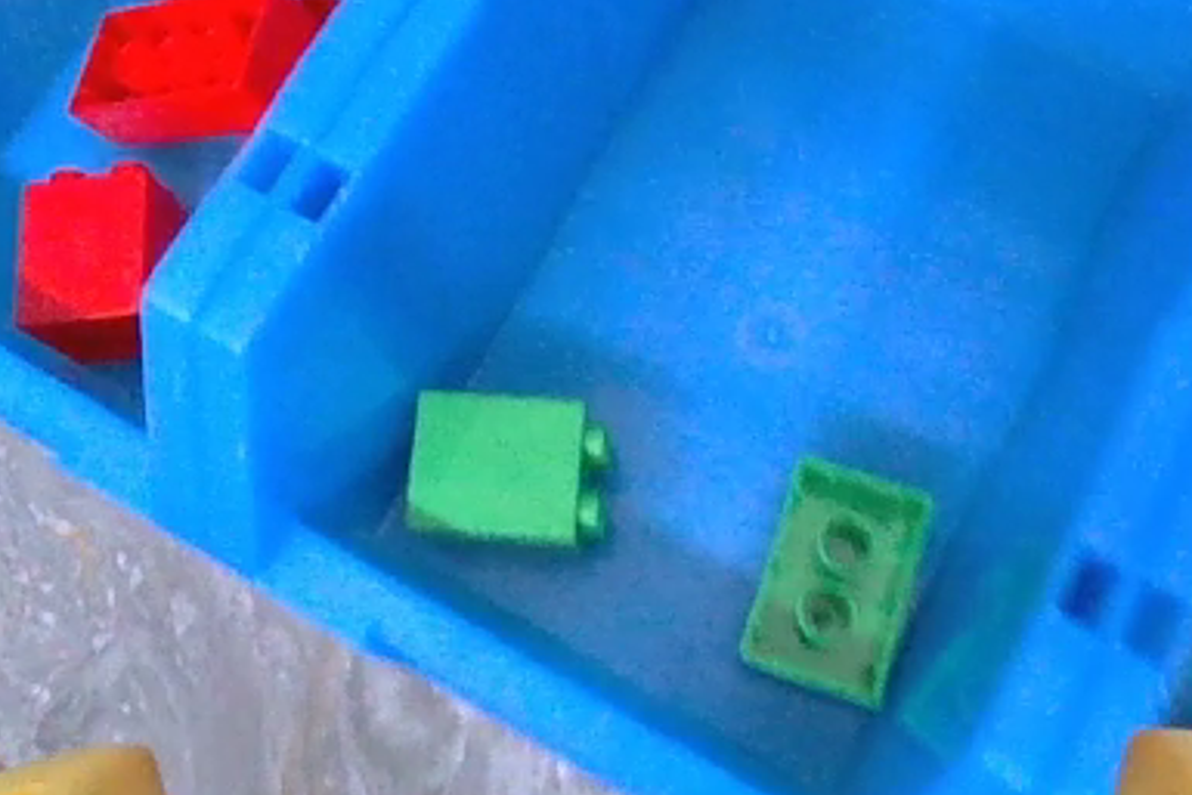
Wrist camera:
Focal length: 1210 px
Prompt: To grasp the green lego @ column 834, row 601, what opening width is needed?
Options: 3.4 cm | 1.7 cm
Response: 3.4 cm

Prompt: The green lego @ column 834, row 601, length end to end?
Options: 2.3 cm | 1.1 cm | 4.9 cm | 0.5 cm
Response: 4.9 cm

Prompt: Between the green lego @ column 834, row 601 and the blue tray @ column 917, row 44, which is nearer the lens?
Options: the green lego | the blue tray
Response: the green lego

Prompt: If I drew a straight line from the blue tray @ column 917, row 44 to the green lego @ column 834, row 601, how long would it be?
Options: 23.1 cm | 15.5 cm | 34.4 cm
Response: 15.5 cm

